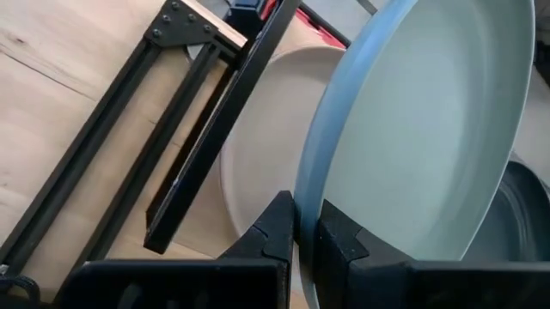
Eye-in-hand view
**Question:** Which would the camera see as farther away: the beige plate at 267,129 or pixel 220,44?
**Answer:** Pixel 220,44

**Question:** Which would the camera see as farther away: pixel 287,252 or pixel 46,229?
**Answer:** Pixel 46,229

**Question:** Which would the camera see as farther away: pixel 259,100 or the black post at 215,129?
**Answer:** Pixel 259,100

